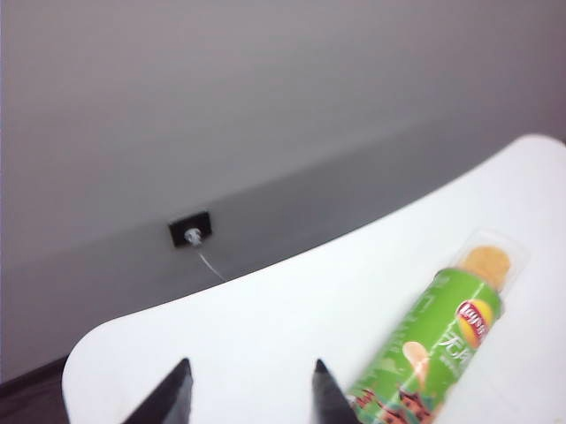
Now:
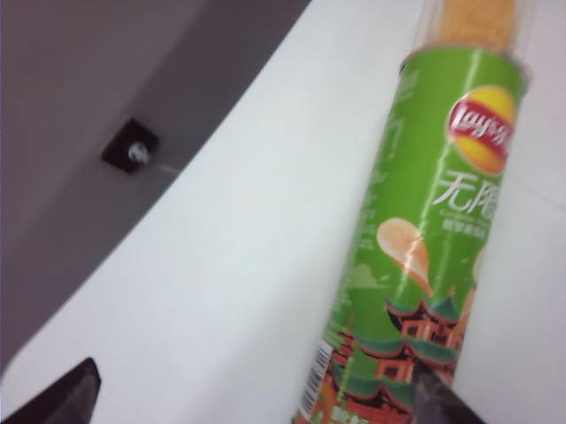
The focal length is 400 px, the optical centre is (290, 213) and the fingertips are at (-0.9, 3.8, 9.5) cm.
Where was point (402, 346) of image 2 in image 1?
[399, 409]
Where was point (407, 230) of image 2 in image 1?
[421, 351]
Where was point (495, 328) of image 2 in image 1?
out of view
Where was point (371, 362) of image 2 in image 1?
[380, 410]
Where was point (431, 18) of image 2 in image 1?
[461, 257]
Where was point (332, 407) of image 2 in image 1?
out of view
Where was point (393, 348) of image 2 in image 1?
[394, 408]
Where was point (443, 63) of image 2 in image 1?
[463, 279]
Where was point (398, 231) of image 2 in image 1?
[416, 350]
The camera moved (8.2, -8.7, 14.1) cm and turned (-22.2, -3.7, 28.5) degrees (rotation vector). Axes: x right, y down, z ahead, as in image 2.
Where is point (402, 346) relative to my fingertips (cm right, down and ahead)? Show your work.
Same point in image 1: (399, 409)
Lens distortion: small
Without the rotation = (399, 409) rotated by (22.2, 3.7, -28.5) degrees = (457, 173)
Shift in y = 173 - 346 = -173 px
Pixels from centre = 173 - 213 = -40 px
Depth = (focal length × move down - pixels from centre × move ahead) / shift = (400 × (-8.7) - (-40) × 14.1) / (-173) = (-3480 - (-564)) / (-173) = -2916 / (-173) = 16.9 cm
Right of the camera = (x - centre x) × depth / focal length = (402 - 290) × 16.9 / 400 = 4.7 cm
Down from the camera = (y - centre y) × depth / focal length = (346 - 213) × 16.9 / 400 = 5.6 cm
From the fingertips = (right, down, depth) - fingertips = (4.7, 5.6, 16.9) - (-0.9, 3.8, 9.5) = (5.6, 1.8, 7.4) cm
Would the fingertips close on that exact spot? no
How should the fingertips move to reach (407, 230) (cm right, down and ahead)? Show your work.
Same point in image 1: (421, 351)
Lens distortion: small
Without the rotation = (421, 351) rotated by (22.2, 3.7, -28.5) degrees = (459, 114)
Shift in y = 114 - 230 = -116 px
Pixels from centre = 114 - 213 = -99 px
Depth = (focal length × move down - pixels from centre × move ahead) / shift = (400 × (-8.7) - (-99) × 14.1) / (-116) = (-3480 - (-1395.9)) / (-116) = -2084.1 / (-116) = 18.0 cm
Right of the camera = (x - centre x) × depth / focal length = (407 - 290) × 18.0 / 400 = 5.3 cm
Down from the camera = (y - centre y) × depth / focal length = (230 - 213) × 18.0 / 400 = 0.8 cm
From the fingertips = (right, down, depth) - fingertips = (5.3, 0.8, 18.0) - (-0.9, 3.8, 9.5) = (6.2, -3.0, 8.5) cm
Would the fingertips close on that exact spot? no
